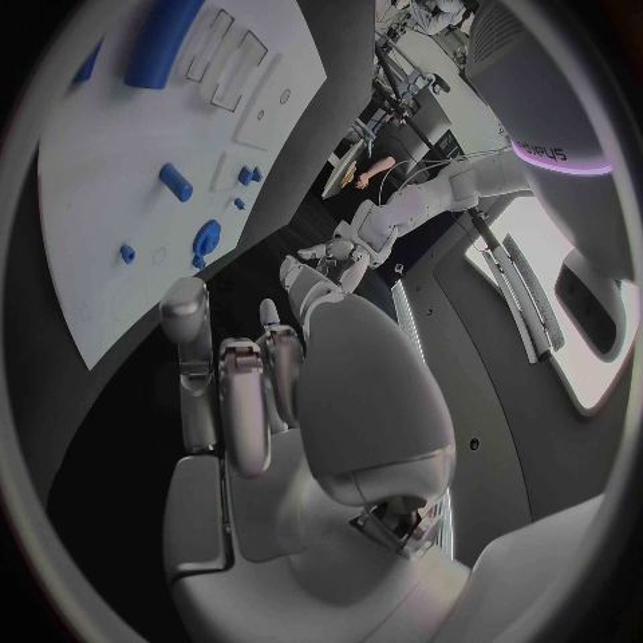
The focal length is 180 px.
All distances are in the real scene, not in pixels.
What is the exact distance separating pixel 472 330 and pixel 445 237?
5.154 feet

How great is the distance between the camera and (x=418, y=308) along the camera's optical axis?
2.310 metres

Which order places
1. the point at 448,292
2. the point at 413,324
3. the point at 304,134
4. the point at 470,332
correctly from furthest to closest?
the point at 413,324
the point at 448,292
the point at 470,332
the point at 304,134

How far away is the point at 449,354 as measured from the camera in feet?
5.075

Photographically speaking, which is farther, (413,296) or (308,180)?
(413,296)

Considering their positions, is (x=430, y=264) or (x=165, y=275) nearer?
(x=165, y=275)

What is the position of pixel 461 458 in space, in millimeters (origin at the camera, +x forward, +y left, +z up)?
(978, -1120, -865)

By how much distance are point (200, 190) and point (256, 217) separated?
0.274 meters

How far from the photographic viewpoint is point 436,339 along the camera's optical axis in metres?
1.795

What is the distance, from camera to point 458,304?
1.666 m

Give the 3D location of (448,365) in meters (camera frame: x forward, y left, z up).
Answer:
(1.505, -1.302, -0.355)

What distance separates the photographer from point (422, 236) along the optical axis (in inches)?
100.91

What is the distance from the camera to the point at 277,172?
381 millimetres

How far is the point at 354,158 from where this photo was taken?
1478 mm

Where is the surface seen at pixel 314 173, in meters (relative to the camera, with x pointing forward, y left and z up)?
(0.628, 0.016, 0.473)

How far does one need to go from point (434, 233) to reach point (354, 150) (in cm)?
195.7

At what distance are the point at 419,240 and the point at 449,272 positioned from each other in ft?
2.755

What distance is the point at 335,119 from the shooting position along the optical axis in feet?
1.362

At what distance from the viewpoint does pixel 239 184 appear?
0.258 meters

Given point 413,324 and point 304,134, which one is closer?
point 304,134

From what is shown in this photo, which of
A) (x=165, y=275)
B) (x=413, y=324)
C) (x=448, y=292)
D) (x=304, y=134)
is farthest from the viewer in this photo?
(x=413, y=324)

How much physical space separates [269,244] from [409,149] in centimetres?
134.9

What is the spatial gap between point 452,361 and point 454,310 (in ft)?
1.705
